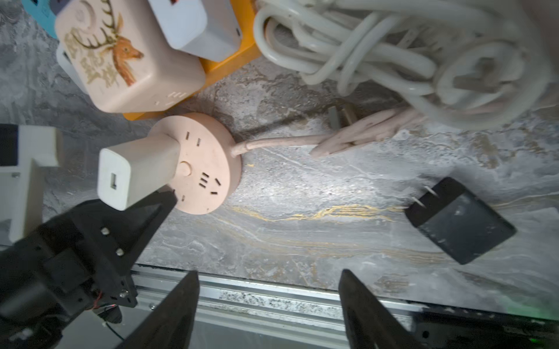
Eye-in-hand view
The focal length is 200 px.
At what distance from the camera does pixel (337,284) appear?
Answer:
Roughly 236 millimetres.
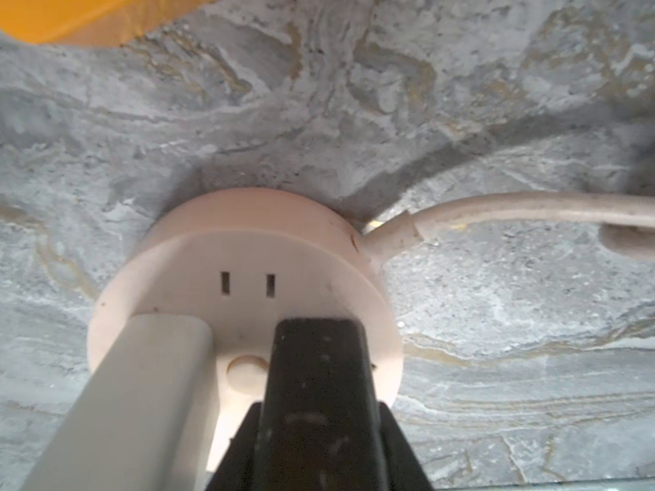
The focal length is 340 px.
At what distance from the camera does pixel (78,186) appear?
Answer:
Roughly 111 millimetres.
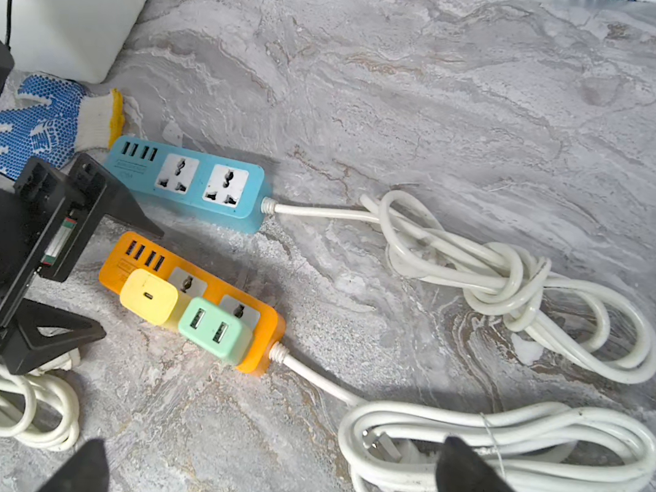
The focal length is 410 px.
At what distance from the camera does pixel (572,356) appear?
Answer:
Roughly 300 millimetres.
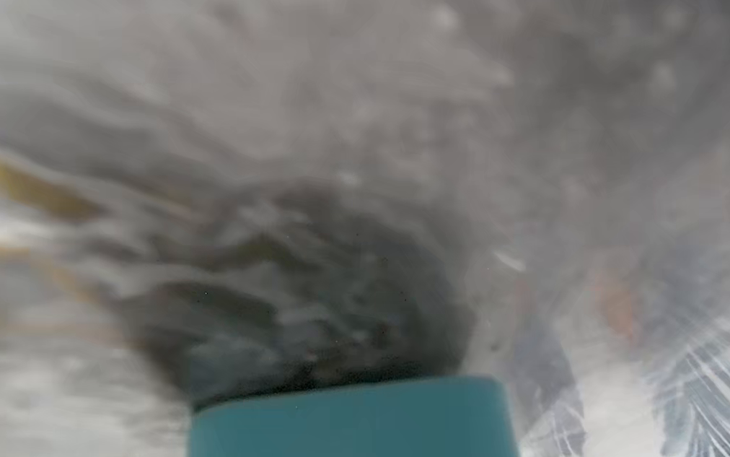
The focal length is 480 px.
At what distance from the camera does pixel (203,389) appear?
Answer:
Roughly 64 millimetres.
